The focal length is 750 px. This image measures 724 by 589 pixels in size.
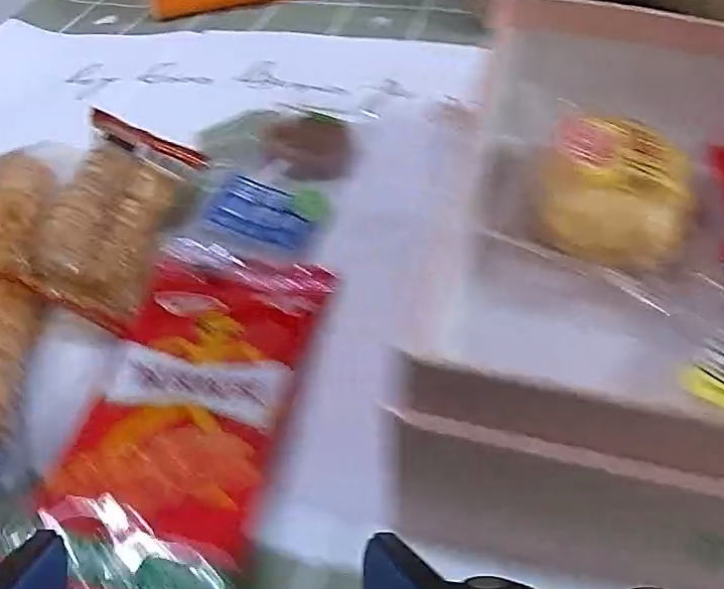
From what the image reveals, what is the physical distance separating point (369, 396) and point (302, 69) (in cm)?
21.6

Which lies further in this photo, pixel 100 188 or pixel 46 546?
pixel 100 188

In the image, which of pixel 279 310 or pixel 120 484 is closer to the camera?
pixel 120 484

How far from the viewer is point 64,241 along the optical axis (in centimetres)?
24.7

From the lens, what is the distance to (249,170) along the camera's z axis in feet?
1.022

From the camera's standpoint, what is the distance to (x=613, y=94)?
28.6 cm

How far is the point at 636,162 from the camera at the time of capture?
0.241m

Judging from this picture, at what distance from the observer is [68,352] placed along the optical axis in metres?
0.242

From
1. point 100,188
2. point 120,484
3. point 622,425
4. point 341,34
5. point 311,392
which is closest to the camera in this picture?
point 622,425

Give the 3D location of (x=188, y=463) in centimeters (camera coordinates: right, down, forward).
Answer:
(-4.5, 4.4, 18.8)

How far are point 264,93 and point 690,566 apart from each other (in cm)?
28.7

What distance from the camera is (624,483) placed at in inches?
5.79

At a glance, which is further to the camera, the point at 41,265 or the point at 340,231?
the point at 340,231

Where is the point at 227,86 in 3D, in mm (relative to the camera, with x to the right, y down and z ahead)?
(-66, -108, 372)

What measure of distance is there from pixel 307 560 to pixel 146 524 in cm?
4.3

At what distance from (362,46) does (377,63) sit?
0.076ft

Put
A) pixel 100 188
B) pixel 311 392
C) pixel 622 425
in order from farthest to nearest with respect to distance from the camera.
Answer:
1. pixel 100 188
2. pixel 311 392
3. pixel 622 425

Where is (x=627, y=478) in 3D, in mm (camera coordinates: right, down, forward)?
(56, 36, 145)

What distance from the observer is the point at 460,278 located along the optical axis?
0.233 m

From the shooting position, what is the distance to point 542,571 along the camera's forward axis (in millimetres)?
178

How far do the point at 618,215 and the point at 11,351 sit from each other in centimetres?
19.6

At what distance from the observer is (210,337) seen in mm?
223

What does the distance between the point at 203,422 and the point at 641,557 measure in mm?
120
